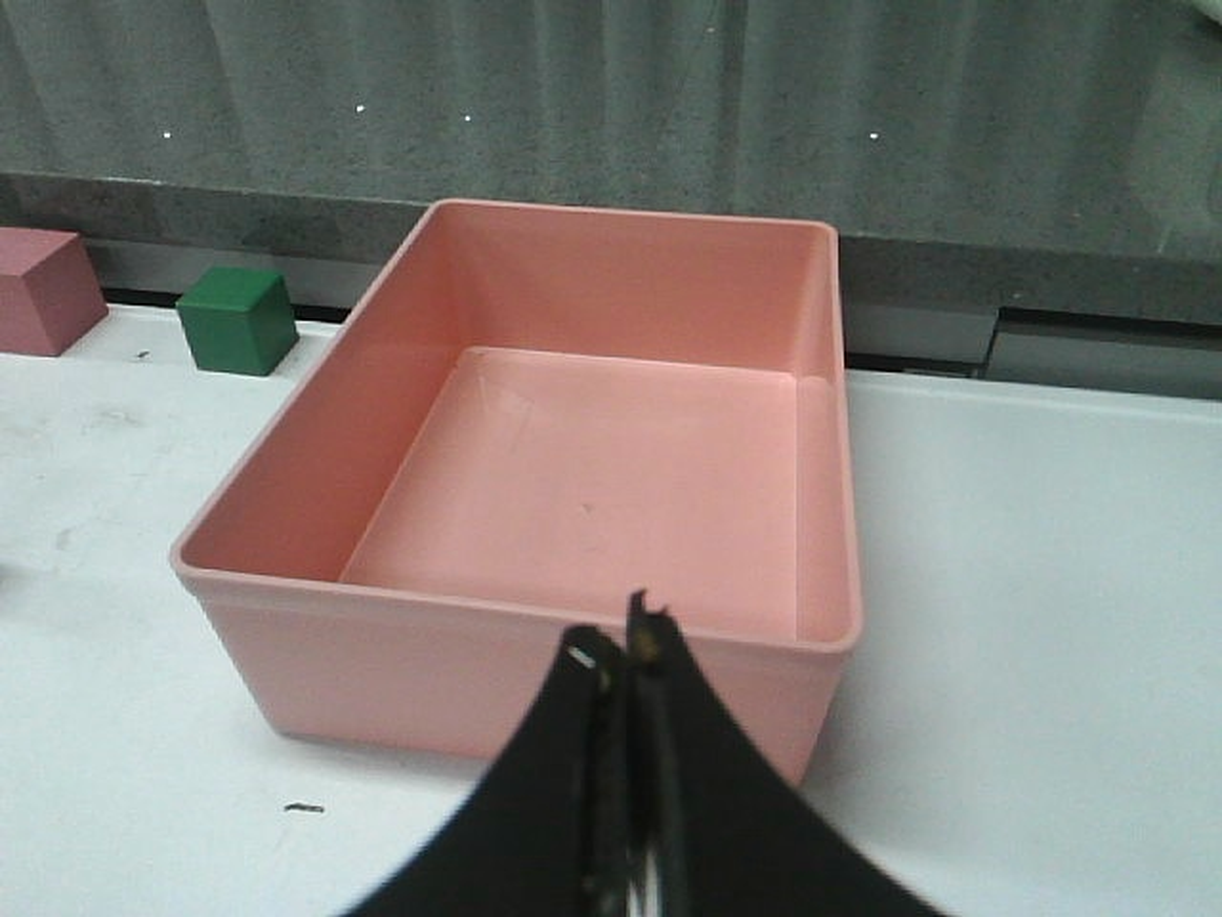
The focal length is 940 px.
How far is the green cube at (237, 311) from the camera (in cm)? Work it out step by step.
True span ≈ 6.7 cm
Edges: (237, 268), (237, 373)
Span in pixels = 373 - 268 = 105 px
Depth = focal length · true span / span in pixels = 940 · 6.7 / 105 = 60.0 cm
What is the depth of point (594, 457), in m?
0.530
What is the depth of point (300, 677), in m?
0.358
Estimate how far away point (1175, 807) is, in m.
0.366
